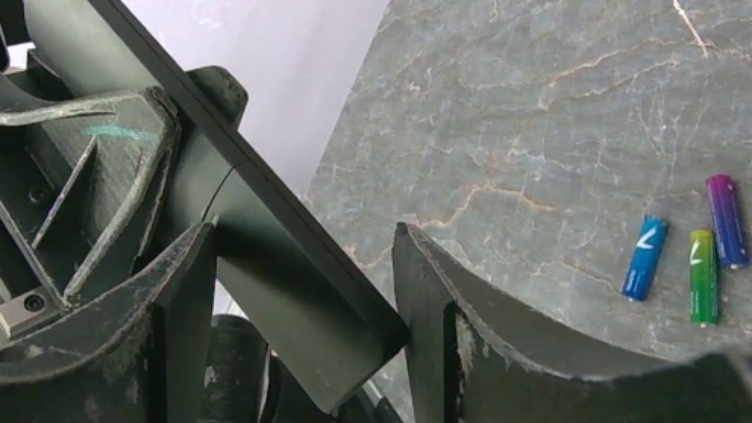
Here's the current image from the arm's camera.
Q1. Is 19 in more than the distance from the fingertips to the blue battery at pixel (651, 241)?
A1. yes

